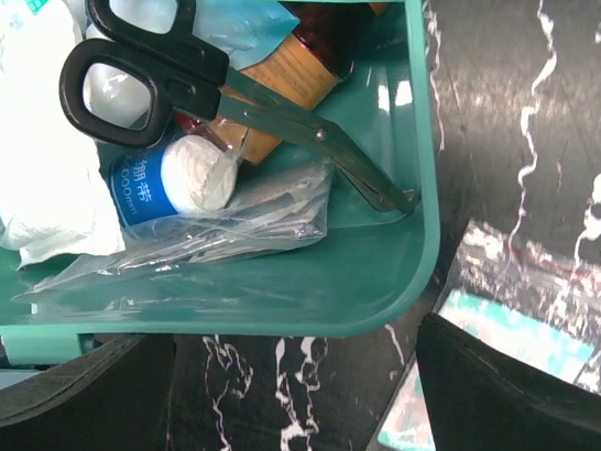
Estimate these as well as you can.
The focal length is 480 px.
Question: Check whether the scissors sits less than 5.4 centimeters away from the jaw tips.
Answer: No

